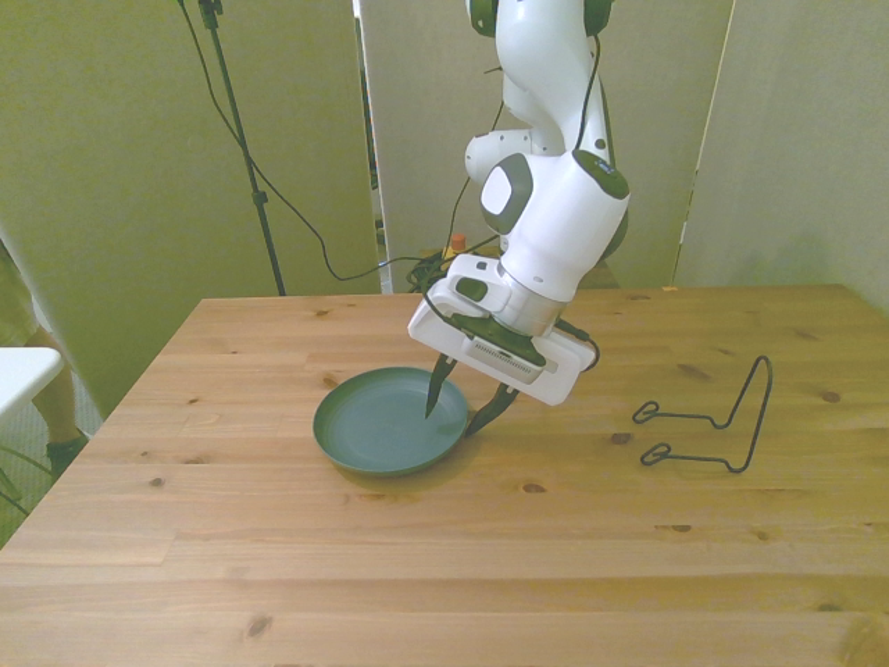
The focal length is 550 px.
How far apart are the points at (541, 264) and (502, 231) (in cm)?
6.6
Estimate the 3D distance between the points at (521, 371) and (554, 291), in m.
0.11
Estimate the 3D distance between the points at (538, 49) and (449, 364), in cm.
38.4
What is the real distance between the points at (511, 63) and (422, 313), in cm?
33.5
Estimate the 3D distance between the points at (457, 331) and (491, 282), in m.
0.07
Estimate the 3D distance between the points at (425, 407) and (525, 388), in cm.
12.5
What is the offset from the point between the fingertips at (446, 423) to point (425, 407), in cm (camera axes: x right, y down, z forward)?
-2.5, -2.2, -1.9
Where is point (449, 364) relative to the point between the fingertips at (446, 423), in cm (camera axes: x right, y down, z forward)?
0.3, -7.6, -5.1
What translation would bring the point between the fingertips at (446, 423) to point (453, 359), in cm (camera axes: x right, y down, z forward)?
0.8, -8.2, -5.5
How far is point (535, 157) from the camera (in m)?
0.58
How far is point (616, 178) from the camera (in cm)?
51.5
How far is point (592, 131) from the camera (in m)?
0.67
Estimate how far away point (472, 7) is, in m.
0.78
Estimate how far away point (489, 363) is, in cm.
61.4
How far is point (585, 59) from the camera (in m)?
0.66
